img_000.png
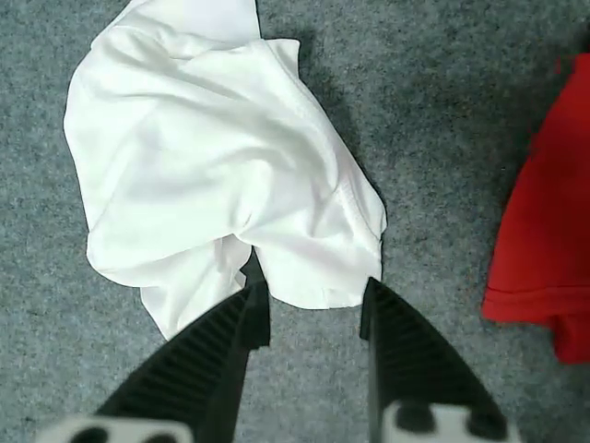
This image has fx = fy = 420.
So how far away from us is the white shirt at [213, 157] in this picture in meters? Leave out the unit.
0.205

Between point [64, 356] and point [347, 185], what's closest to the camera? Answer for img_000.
point [347, 185]

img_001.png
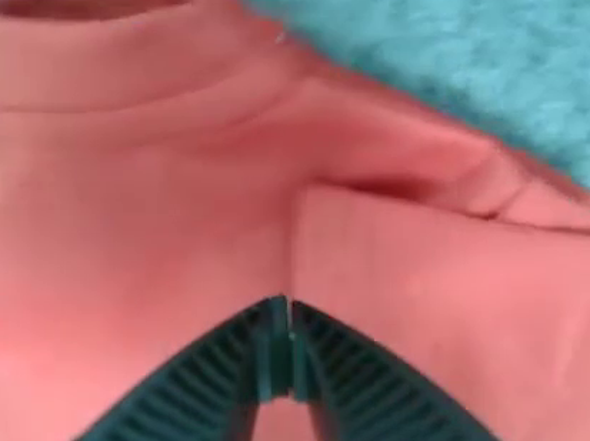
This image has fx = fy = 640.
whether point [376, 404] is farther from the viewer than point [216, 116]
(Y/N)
N.

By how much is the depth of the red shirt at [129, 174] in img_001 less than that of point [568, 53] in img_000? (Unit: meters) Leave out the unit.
0.091

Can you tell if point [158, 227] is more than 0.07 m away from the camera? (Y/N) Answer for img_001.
Y.

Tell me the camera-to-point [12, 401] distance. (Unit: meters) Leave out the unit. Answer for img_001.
0.150

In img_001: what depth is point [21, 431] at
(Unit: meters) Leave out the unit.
0.152

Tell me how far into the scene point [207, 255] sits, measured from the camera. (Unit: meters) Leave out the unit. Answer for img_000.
0.216

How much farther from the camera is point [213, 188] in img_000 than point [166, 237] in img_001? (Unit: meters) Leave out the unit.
0.055

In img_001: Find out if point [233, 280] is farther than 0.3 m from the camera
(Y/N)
N.

